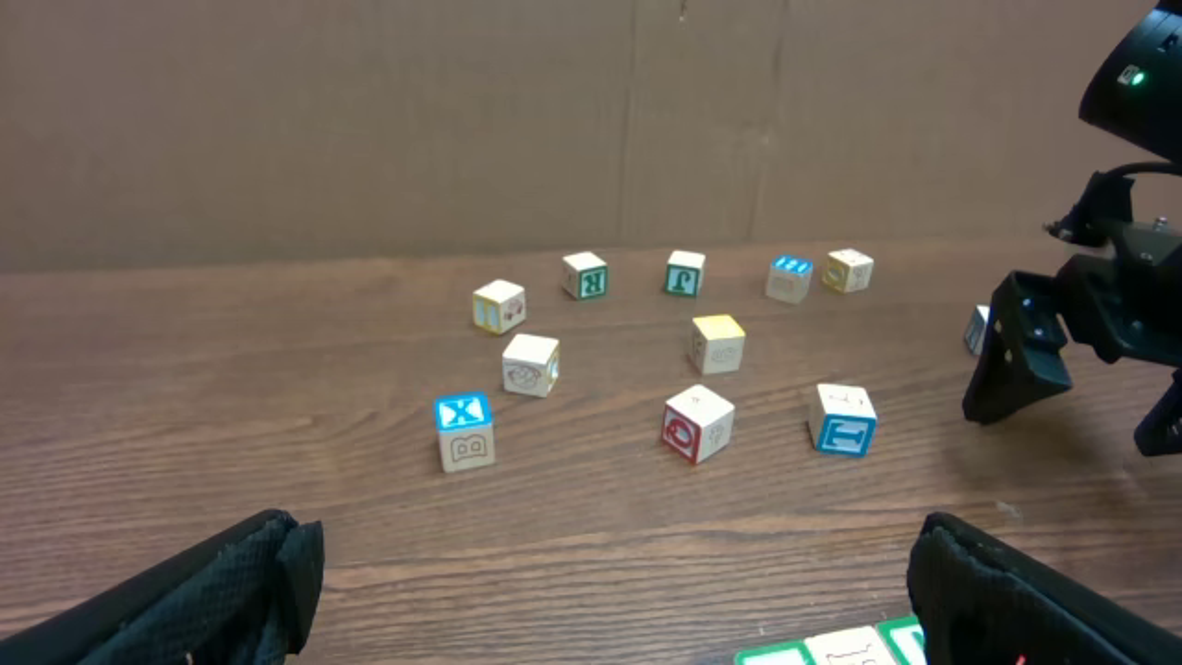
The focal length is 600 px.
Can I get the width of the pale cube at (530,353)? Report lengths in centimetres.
Approx. 3.6cm.

